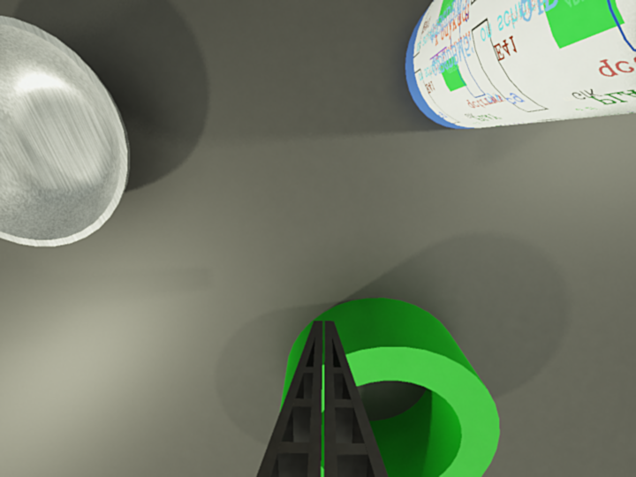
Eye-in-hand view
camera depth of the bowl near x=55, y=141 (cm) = 16
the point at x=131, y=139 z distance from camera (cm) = 17
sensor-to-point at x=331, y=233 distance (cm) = 18
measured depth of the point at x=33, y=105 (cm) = 16
